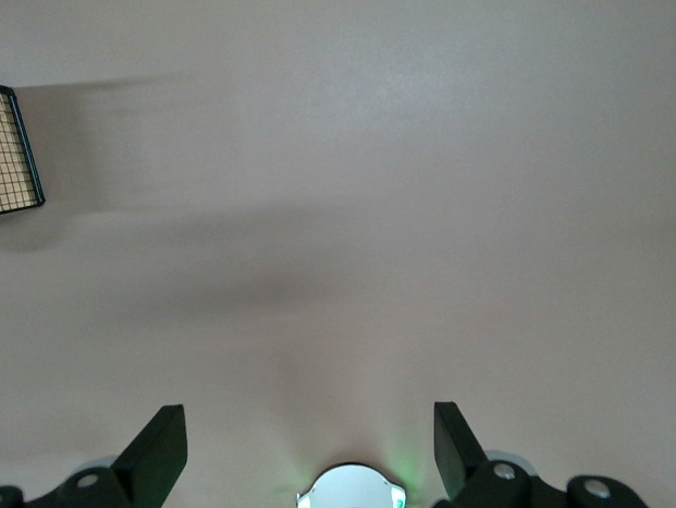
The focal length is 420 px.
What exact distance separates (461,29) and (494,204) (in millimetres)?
239

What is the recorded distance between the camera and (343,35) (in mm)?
550

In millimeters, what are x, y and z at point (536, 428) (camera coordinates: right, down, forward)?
(338, 298, 711)

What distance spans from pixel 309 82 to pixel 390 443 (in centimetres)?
58.6

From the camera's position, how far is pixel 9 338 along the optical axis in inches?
25.66

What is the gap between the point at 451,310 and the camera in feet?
2.139

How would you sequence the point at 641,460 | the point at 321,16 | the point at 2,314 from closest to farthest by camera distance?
the point at 321,16 → the point at 2,314 → the point at 641,460

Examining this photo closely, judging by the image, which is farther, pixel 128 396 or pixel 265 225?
pixel 128 396

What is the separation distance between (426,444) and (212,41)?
0.700m

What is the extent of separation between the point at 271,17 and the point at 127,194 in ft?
1.023

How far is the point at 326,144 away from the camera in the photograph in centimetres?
58.5

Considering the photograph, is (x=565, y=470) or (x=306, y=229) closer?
(x=306, y=229)

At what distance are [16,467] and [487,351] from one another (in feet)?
2.672

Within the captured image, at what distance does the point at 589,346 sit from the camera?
26.47 inches

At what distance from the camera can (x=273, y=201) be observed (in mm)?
604

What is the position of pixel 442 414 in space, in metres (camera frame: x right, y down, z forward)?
(0.036, 0.056, 0.146)

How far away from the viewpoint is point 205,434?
2.309 feet

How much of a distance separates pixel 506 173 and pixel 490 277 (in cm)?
15.5

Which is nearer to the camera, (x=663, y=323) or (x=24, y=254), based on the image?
(x=24, y=254)

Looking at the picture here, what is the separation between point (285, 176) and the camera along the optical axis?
595 millimetres

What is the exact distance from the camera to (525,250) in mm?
629

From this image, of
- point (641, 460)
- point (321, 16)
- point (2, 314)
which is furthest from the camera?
point (641, 460)

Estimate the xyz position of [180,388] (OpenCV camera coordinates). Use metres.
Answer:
(-0.256, 0.218, 0.680)
